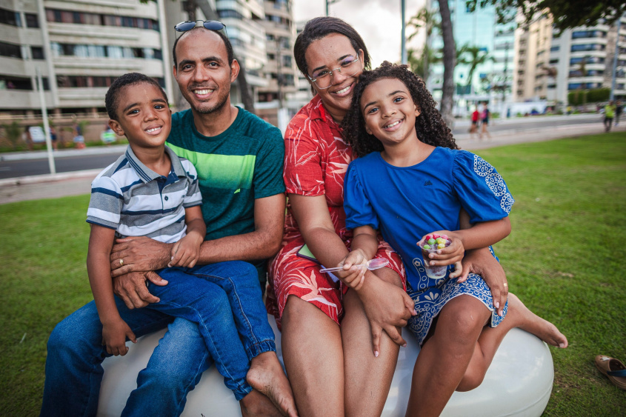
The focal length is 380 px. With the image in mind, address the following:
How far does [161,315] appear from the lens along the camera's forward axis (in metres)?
2.13

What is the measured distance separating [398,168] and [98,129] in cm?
3626

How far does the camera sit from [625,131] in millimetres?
18344

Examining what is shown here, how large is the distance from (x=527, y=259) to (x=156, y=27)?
40510 mm

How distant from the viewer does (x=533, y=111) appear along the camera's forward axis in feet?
176

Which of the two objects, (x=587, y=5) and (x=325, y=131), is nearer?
(x=325, y=131)

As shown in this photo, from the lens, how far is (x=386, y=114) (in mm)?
2184

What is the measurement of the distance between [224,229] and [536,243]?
4.01 meters

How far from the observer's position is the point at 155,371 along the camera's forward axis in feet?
5.51

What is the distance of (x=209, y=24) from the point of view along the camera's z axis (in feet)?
8.20

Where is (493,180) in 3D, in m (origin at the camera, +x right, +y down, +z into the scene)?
(0.96, -0.15, 2.03)

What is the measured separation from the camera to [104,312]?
1.87 meters

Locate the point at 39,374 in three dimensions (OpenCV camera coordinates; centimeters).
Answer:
(-195, 119, 273)

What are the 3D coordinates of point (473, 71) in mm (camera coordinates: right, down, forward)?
(17565, -15044, 42000)

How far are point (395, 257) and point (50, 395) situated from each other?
6.10 ft

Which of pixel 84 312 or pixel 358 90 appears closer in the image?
pixel 84 312

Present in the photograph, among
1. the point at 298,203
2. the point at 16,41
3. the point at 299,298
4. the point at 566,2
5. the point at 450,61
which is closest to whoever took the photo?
the point at 299,298

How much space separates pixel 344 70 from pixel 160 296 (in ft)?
5.74

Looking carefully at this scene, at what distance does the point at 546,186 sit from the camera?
7.60 meters

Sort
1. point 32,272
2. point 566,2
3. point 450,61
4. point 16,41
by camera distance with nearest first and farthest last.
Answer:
point 32,272, point 566,2, point 450,61, point 16,41

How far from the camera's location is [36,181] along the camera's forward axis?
11969 mm

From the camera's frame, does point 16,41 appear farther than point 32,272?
Yes

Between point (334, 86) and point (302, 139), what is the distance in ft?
1.35
